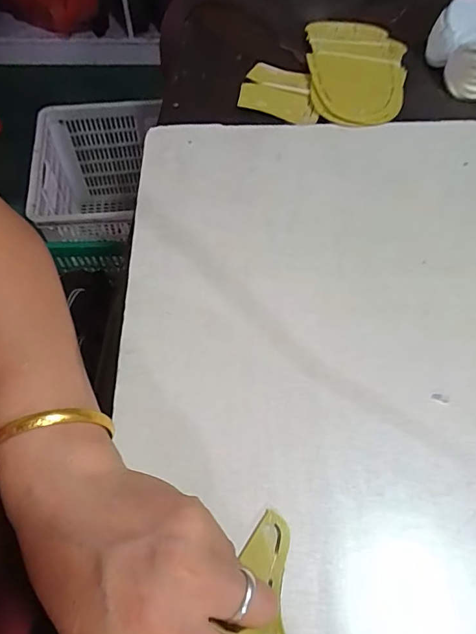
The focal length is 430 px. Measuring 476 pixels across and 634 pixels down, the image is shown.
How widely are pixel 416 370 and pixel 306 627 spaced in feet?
0.587

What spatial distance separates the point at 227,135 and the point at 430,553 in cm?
39.3

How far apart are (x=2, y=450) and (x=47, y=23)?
2.228 m

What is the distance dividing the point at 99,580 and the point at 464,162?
452mm

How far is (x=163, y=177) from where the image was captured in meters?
0.413

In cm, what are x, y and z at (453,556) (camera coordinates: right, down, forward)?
(12.4, 13.8, 23.4)

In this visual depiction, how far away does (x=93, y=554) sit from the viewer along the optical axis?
0.168 m

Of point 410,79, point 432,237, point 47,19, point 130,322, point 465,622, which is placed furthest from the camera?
point 47,19

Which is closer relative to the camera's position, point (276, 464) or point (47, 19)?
point (276, 464)

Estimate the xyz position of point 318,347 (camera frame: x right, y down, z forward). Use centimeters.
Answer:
(5.8, 2.3, 31.0)

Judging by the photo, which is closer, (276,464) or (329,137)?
(276,464)

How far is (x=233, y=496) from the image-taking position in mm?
249

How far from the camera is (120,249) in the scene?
39.59 inches

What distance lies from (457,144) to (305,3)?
294 millimetres

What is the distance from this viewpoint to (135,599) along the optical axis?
0.156 m

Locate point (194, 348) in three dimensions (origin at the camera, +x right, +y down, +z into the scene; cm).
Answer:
(-3.1, 2.4, 30.9)

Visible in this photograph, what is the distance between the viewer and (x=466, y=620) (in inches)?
8.52

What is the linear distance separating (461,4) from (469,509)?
0.524 metres

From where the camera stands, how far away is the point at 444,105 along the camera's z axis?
1.577ft

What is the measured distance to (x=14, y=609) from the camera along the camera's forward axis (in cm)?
26.5

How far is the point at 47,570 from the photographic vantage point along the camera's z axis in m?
0.173

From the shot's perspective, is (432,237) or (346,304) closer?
(346,304)

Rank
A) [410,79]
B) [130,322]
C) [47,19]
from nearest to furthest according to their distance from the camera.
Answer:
[130,322] → [410,79] → [47,19]
